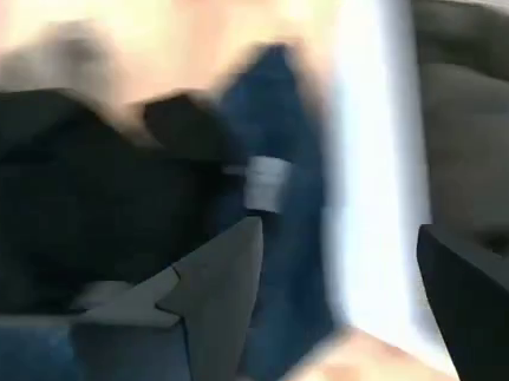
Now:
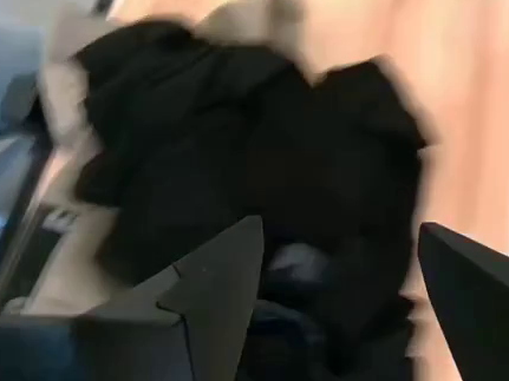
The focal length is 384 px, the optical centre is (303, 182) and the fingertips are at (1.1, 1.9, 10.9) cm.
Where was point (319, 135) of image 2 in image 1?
[124, 172]
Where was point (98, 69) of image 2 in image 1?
out of view
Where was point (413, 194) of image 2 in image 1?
[213, 215]
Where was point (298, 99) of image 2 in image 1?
[97, 139]
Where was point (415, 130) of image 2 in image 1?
[221, 150]
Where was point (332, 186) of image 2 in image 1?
[140, 219]
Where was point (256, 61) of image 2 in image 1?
[42, 105]
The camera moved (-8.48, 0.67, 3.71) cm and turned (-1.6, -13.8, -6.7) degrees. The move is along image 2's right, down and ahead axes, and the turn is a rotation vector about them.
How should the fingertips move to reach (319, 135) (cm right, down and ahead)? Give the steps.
Match in image 1: (124, 172)
Lens distortion: small
With the camera's turn undone = (124, 172) rotated by (1.6, 13.8, 6.7) degrees = (229, 148)
Disparity in x = 229 − 319 = -90 px
Pixels from centre = 229 − 303 = -74 px
Depth = (focal length × move right − pixels from centre × move ahead) ÷ disparity = (384 × (-8.48) − (-74) × 3.71) ÷ (-90) = (-3256.32 − (-274.54)) ÷ (-90) = -2981.78 ÷ (-90) = 33.1 cm
Right of the camera = (x − centre x) × depth ÷ focal length = (319 − 303) × 33.1 ÷ 384 = 1.4 cm
Down from the camera = (y − centre y) × depth ÷ focal length = (135 − 182) × 33.1 ÷ 384 = -4.1 cm
From the fingertips = (right, down, depth) − fingertips = (1.4, -4.1, 33.1) − (1.1, 1.9, 10.9) = (0.3, -6.0, 22.2) cm
If I closed now, would that point be between the fingertips? no
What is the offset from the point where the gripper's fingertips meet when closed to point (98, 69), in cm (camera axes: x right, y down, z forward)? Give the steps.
Match in image 1: out of view, so can't triangulate
Depth ≈ 27.5 cm
Right of the camera ≈ -14.8 cm
Down from the camera ≈ -8.3 cm
From the fingertips = (right, down, depth) − fingertips = (-14.8, -8.3, 27.5) − (1.1, 1.9, 10.9) = (-15.9, -10.2, 16.6) cm
If I closed now, would that point be between the fingertips? no
